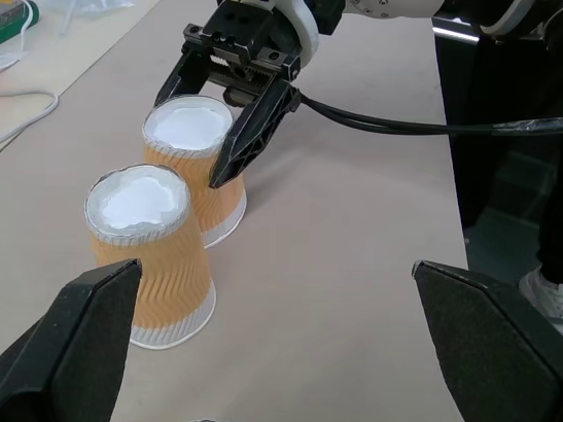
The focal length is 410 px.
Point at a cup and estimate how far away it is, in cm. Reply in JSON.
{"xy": [141, 218], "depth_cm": 19.2}
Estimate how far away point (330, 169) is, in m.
0.34
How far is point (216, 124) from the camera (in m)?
0.24
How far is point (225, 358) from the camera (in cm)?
23.5
